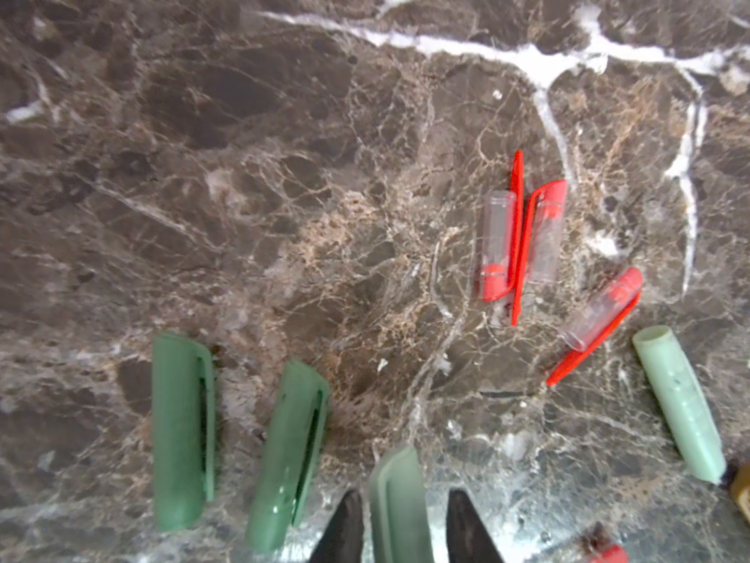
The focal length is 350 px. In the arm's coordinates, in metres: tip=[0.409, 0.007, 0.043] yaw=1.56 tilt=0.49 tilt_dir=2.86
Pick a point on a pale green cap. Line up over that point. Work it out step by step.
Pale green cap: pixel (679, 411)
Going straight down, the gripper lands at: (405, 507)
Offset right in the image ≈ 0.107 m
Offset up in the image ≈ 0.014 m
Image right, in the arm's axes = (cos(yaw), sin(yaw)) = (cos(1.56), sin(1.56)) = (0.011, 1.000)
Image up, in the arm's axes = (-sin(yaw), cos(yaw)) = (-1.000, 0.011)
Move = offset right × image right + offset up × image up = 0.107 × (0.011, 1.000) + 0.014 × (-1.000, 0.011) = (-0.013, 0.107) m
Target = tip + move = (0.409, 0.007) + (-0.013, 0.107) = (0.396, 0.114) m
Distance to move = √((-0.013)² + 0.107²) = 0.108 m
Lined up before the move (within 0.02 m)? 0.108 ≥ 0.02, so no
